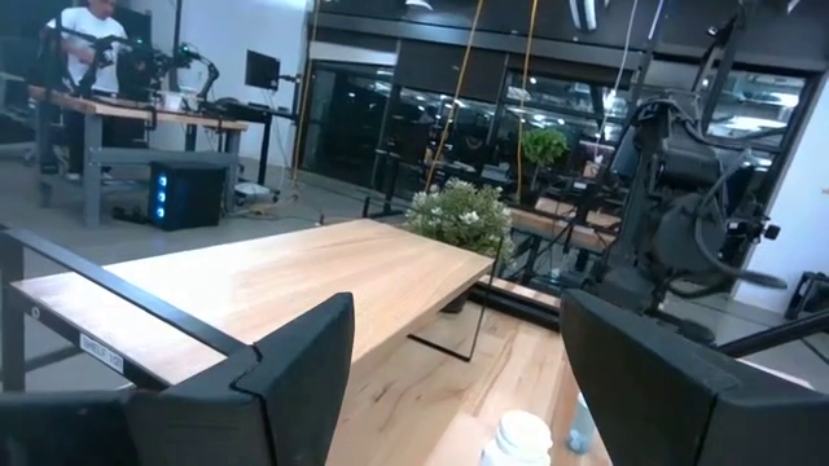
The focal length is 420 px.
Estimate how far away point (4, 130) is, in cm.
307.7
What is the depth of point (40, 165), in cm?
283.5
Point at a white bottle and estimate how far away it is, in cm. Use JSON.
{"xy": [520, 447], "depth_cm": 30.8}
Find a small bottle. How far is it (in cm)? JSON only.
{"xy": [577, 447], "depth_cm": 43.4}
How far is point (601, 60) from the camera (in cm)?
405.0
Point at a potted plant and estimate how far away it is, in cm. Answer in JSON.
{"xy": [459, 215], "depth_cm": 63.9}
